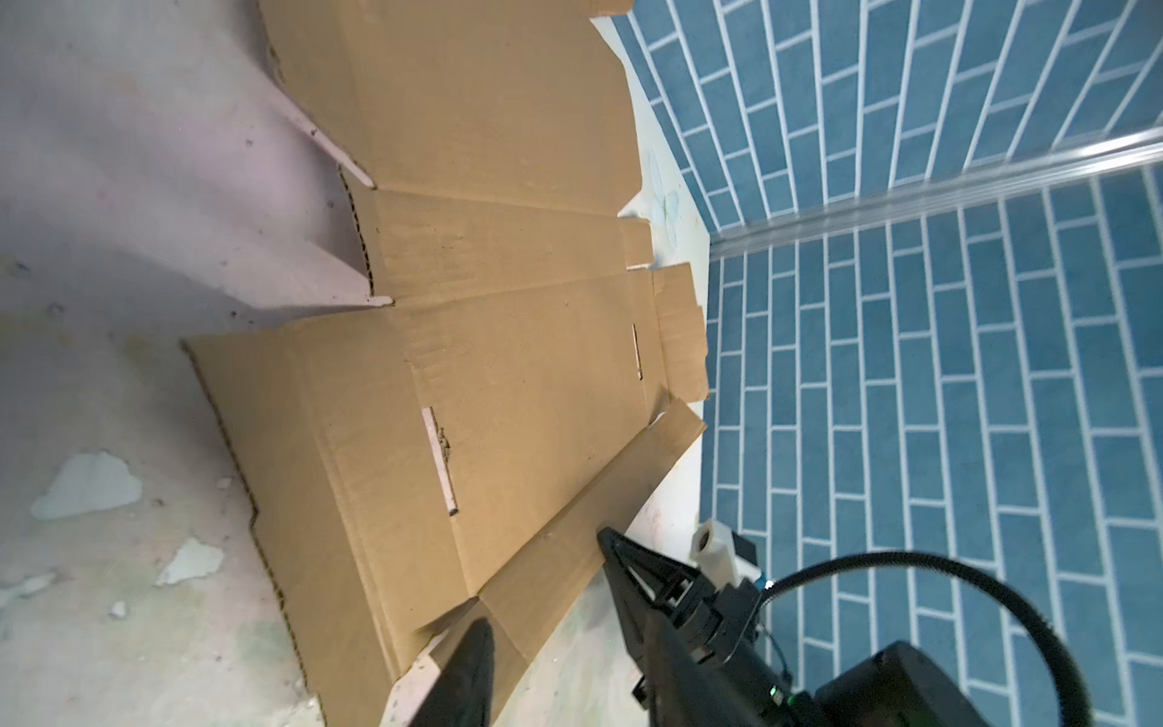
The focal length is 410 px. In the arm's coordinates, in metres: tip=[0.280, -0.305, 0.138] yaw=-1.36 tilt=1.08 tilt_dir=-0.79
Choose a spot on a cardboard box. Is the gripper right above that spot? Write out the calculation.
Cardboard box: at (454, 428)
Going straight down, the gripper lands at: (292, 546)
Gap right in the picture ≈ 0.080 m
Gap up in the picture ≈ 0.039 m
Picture right, in the arm's axes = (cos(yaw), sin(yaw)) = (cos(-1.36), sin(-1.36)) = (0.209, -0.978)
Picture up, in the arm's axes = (-sin(yaw), cos(yaw)) = (0.978, 0.209)
Move = gap right * picture right + gap up * picture up = 0.080 * (0.209, -0.978) + 0.039 * (0.978, 0.209) = (0.055, -0.070) m
Target = tip + move = (0.280, -0.305) + (0.055, -0.070) = (0.335, -0.375) m
Length of the move = sqrt(0.055^2 + (-0.070)^2) = 0.089 m
Lined up (within 0.02 m)? 0.089 >= 0.02, so no
